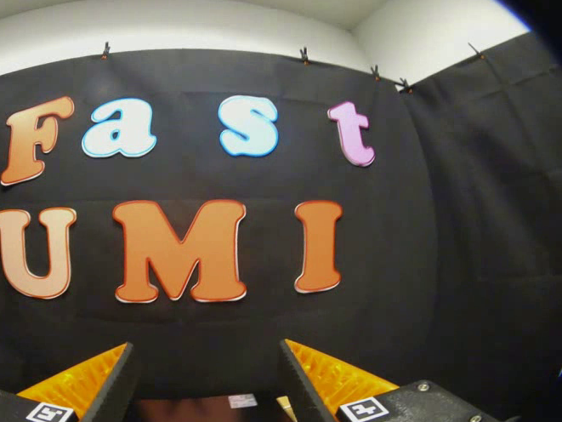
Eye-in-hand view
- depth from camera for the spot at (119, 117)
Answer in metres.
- 0.682 metres
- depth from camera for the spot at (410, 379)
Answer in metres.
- 0.859 metres
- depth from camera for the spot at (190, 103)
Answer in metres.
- 0.768 metres
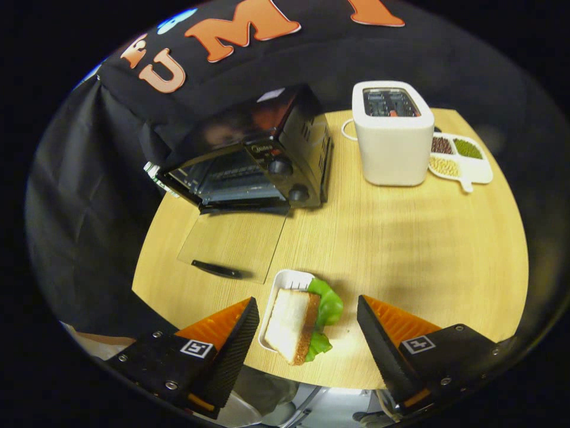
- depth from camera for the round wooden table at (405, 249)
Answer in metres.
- 0.265 metres
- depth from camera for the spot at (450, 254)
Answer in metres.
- 0.224 metres
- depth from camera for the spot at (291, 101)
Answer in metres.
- 0.268 metres
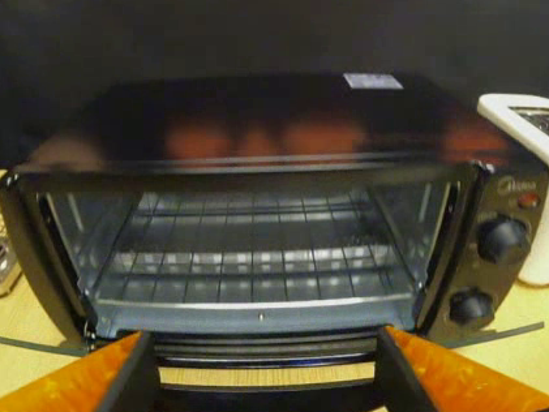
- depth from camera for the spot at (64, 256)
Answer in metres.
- 0.244 metres
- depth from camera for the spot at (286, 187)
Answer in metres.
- 0.205 metres
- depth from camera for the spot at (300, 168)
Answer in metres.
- 0.204 metres
